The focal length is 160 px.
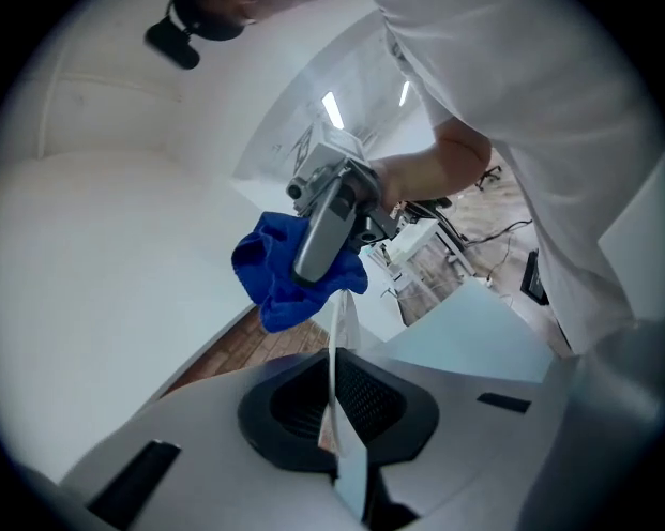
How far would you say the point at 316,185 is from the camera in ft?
0.565

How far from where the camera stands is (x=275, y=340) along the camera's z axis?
693 millimetres

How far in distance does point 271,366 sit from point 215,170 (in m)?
1.310

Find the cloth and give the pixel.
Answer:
(271, 277)

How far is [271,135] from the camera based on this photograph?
35.09 inches

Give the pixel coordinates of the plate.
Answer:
(338,320)

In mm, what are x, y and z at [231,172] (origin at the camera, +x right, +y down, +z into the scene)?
(-644, -602, 865)

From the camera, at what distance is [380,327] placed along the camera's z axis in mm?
1002

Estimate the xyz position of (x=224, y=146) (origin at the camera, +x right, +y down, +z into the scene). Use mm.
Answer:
(-708, -795, 813)

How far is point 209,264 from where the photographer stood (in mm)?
585

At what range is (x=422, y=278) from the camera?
2.372 meters

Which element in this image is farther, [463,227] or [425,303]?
[463,227]

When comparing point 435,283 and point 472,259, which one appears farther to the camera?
point 435,283

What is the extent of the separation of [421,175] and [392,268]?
3.045 meters

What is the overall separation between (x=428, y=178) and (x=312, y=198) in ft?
0.567

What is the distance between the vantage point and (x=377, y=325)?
0.988 m

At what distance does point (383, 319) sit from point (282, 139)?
9.438ft

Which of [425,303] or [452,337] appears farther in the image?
[425,303]

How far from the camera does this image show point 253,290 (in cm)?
12.4
